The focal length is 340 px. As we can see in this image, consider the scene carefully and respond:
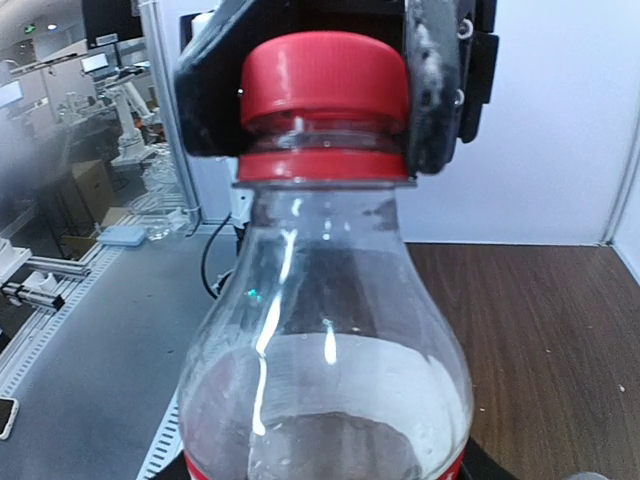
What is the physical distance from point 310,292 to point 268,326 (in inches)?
0.40

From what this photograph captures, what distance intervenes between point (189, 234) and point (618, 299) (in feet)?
3.037

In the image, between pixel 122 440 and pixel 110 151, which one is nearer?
pixel 122 440

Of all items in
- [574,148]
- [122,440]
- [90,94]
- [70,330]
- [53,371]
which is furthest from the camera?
[90,94]

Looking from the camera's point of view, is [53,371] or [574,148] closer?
[53,371]

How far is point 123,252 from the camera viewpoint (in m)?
0.717

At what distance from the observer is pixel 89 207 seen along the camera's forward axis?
2145 mm

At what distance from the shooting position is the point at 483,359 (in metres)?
0.426

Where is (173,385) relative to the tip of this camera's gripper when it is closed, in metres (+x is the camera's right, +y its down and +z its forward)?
(-0.221, 0.159, 0.335)

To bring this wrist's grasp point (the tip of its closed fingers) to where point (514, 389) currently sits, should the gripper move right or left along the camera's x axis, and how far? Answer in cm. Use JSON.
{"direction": "right", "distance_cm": 25.4}

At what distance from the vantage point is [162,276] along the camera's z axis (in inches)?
24.95

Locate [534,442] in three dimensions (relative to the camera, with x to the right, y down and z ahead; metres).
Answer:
(0.258, 0.252, 0.309)

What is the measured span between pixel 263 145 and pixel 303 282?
0.026 m

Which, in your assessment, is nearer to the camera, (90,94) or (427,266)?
(427,266)

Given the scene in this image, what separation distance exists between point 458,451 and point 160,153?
118.8 cm

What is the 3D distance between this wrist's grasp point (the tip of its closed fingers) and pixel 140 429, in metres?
0.425

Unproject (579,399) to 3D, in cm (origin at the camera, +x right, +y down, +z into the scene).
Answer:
(35.1, 22.3, 33.8)

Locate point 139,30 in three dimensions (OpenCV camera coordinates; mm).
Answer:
(-435, -487, 611)

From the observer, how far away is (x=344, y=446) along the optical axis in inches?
2.15

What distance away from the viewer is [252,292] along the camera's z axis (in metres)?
0.065

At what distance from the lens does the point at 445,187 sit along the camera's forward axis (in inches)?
25.31

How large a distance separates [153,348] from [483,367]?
504 millimetres

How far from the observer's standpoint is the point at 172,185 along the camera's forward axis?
3.096ft

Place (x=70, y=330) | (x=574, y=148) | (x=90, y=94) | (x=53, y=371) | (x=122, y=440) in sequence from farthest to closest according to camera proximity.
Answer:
(x=90, y=94)
(x=574, y=148)
(x=70, y=330)
(x=53, y=371)
(x=122, y=440)

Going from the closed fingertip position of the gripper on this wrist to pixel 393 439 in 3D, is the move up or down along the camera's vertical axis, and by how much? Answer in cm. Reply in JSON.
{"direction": "up", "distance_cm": 1.6}

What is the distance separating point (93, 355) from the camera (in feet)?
1.536

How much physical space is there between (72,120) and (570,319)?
158.03 inches
